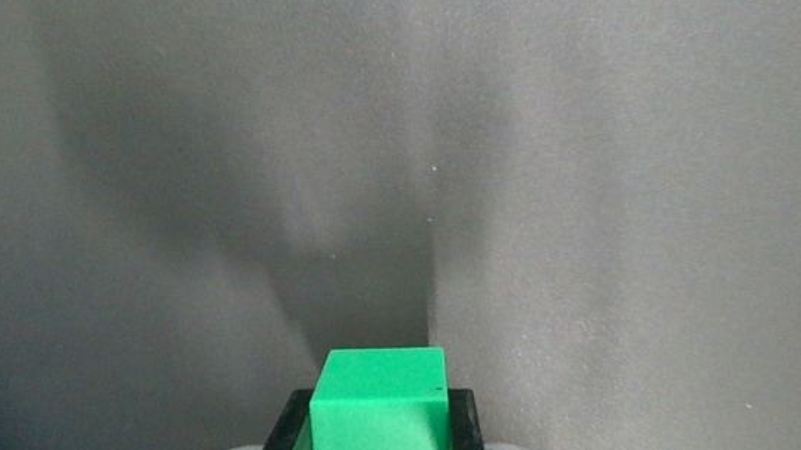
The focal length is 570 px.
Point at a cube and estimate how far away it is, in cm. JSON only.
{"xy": [382, 434], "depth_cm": 13.6}
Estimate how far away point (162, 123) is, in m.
0.181
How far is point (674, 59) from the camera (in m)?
0.173
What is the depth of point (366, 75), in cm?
17.6
